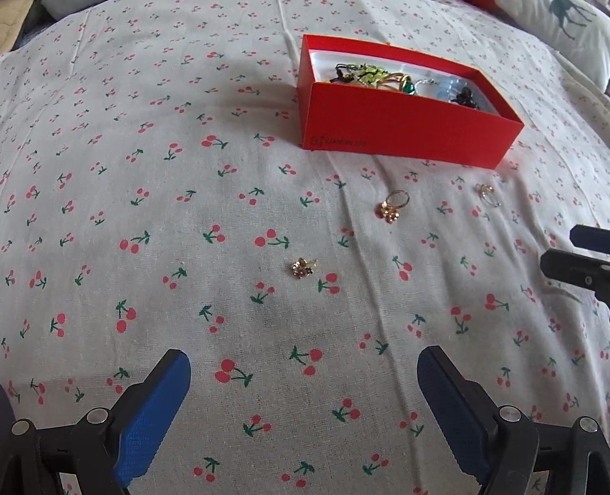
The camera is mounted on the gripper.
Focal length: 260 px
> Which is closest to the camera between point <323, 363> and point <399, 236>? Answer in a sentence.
When point <323, 363> and point <399, 236> are compared by distance to the camera, the closer is point <323, 363>.
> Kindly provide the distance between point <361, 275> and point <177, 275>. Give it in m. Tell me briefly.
The Euclidean distance from point <361, 275> to point <177, 275> measures 0.099 m.
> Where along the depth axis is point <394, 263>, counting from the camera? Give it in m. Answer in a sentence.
Relative to the camera, point <394, 263> sits at a depth of 0.173 m.
